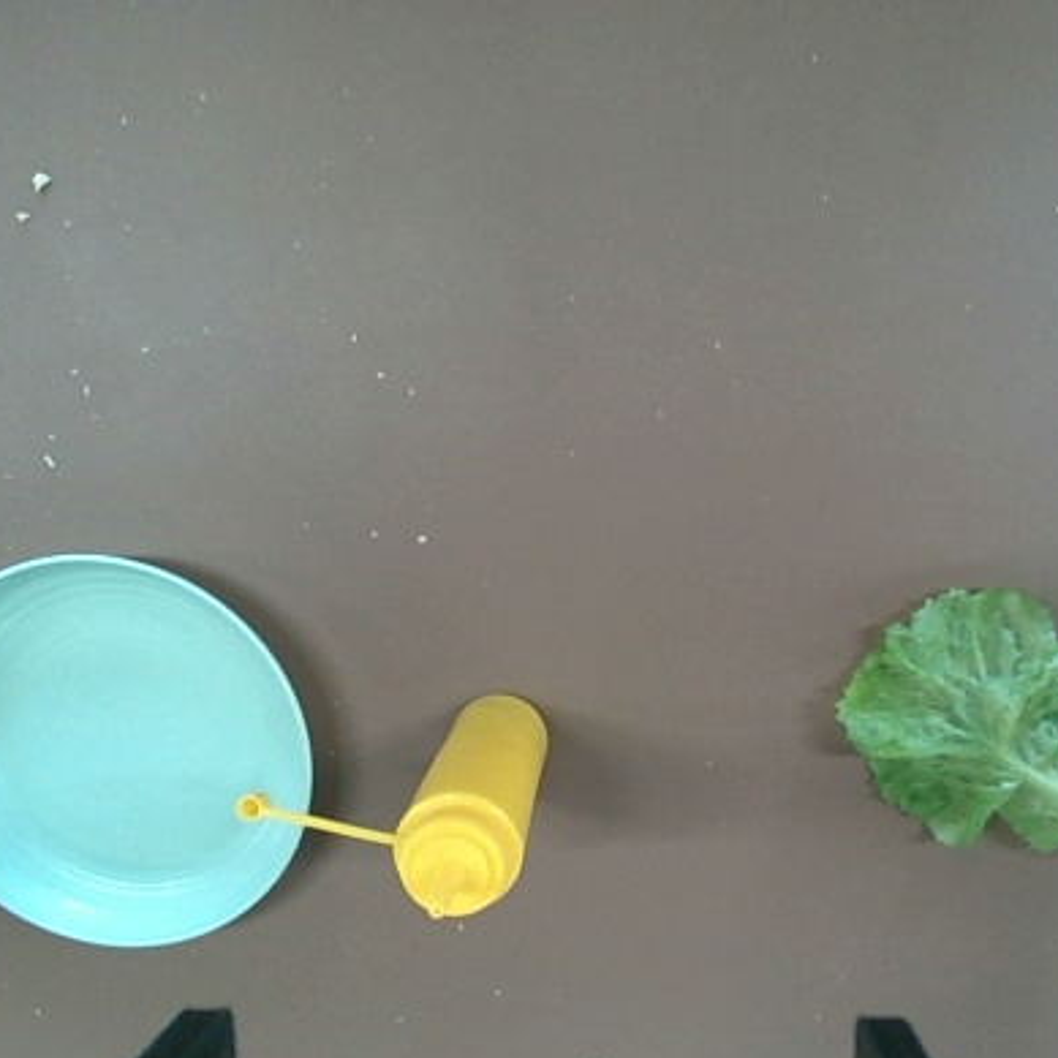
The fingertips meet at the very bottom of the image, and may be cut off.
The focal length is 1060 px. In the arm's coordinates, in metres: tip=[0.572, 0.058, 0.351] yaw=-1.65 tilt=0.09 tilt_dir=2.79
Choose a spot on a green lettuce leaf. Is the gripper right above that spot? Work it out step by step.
Green lettuce leaf: at (964, 694)
Where the gripper would land: (612, 630)
Error right in the picture ≈ 0.166 m
Error up in the picture ≈ -0.029 m
Picture right, in the arm's axes = (cos(yaw), sin(yaw)) = (cos(-1.65), sin(-1.65)) = (-0.079, -0.997)
Picture up, in the arm's axes = (-sin(yaw), cos(yaw)) = (0.997, -0.079)
Move = error right × picture right + error up × picture up = 0.166 × (-0.079, -0.997) + (-0.029) × (0.997, -0.079) = (-0.042, -0.163) m
New position = tip + move = (0.572, 0.058) + (-0.042, -0.163) = (0.530, -0.105) m
Distance to move = √((-0.042)² + (-0.163)²) = 0.168 m
Lined up (within 0.02 m)? 0.168 ≥ 0.02, so no
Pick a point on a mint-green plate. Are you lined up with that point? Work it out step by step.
Mint-green plate: at (93, 713)
Where the gripper would land: (612, 630)
Error right in the picture ≈ -0.258 m
Error up in the picture ≈ -0.040 m
Picture right, in the arm's axes = (cos(yaw), sin(yaw)) = (cos(-1.65), sin(-1.65)) = (-0.079, -0.997)
Picture up, in the arm's axes = (-sin(yaw), cos(yaw)) = (0.997, -0.079)
Move = error right × picture right + error up × picture up = -0.258 × (-0.079, -0.997) + (-0.040) × (0.997, -0.079) = (-0.019, 0.260) m
New position = tip + move = (0.572, 0.058) + (-0.019, 0.260) = (0.553, 0.318) m
Distance to move = √((-0.019)² + 0.260²) = 0.261 m
Lined up (within 0.02 m)? 0.261 ≥ 0.02, so no
